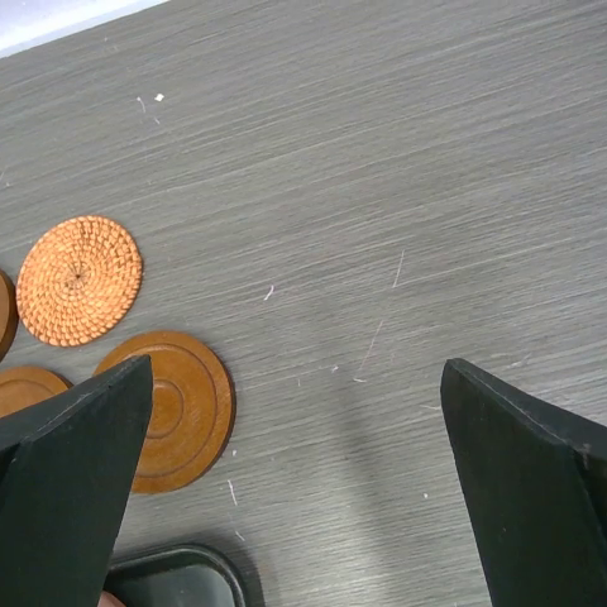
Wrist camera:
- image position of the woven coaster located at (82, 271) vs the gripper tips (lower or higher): Higher.
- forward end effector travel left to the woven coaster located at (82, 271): 7.4 inches.
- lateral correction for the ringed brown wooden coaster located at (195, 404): Left.
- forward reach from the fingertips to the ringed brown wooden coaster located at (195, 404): 3.3 inches.
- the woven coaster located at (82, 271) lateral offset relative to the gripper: Left: 6.6 inches.
